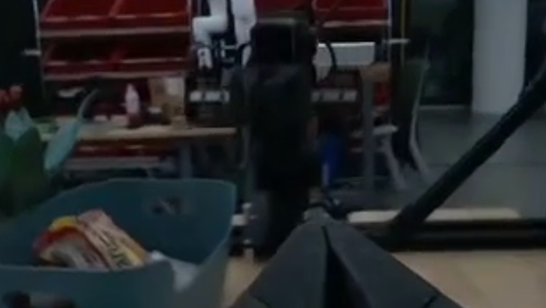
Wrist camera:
So how far away from us is the surface at (490, 277) in this picture? 63.6 cm
distance from the surface at (489, 62) to the surface at (42, 147)? 435.3 cm
From the surface at (426, 301), how far is the surface at (4, 251)? 51.4 cm
Quick check: how far is the surface at (490, 277) from the surface at (487, 34)? 417.3 cm
Depth reading at the surface at (35, 284)? 41.4 cm
Give the depth of the surface at (42, 147) relative to the camera. 56.9 cm
